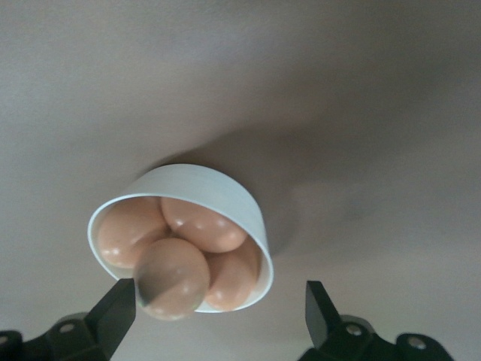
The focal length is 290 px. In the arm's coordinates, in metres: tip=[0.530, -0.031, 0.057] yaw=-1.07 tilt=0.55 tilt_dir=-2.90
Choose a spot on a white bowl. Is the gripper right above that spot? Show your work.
White bowl: pixel (203, 186)
Going straight down, the gripper lands at: (231, 250)
Offset right in the picture ≈ -0.016 m
Offset up in the picture ≈ 0.046 m
Picture right, in the arm's axes = (cos(yaw), sin(yaw)) = (cos(-1.07), sin(-1.07)) = (0.480, -0.877)
Picture up, in the arm's axes = (-sin(yaw), cos(yaw)) = (0.877, 0.480)
Move = offset right × picture right + offset up × picture up = -0.016 × (0.480, -0.877) + 0.046 × (0.877, 0.480) = (0.033, 0.036) m
New position = tip + move = (0.530, -0.031) + (0.033, 0.036) = (0.563, 0.005) m
Length of the move = √(0.033² + 0.036²) = 0.049 m
Lined up (within 0.02 m)? 0.049 ≥ 0.02, so no
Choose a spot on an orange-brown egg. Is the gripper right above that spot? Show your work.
Orange-brown egg: pixel (170, 271)
Going straight down, the gripper lands at: (231, 250)
Offset right in the picture ≈ -0.025 m
Offset up in the picture ≈ 0.018 m (measured parallel to the ground, though from here the point appears below the landing spot)
Picture right, in the arm's axes = (cos(yaw), sin(yaw)) = (cos(-1.07), sin(-1.07)) = (0.480, -0.877)
Picture up, in the arm's axes = (-sin(yaw), cos(yaw)) = (0.877, 0.480)
Move = offset right × picture right + offset up × picture up = -0.025 × (0.480, -0.877) + 0.018 × (0.877, 0.480) = (0.004, 0.031) m
New position = tip + move = (0.530, -0.031) + (0.004, 0.031) = (0.534, 0.000) m
Length of the move = √(0.004² + 0.031²) = 0.031 m
Lined up (within 0.02 m)? 0.031 ≥ 0.02, so no
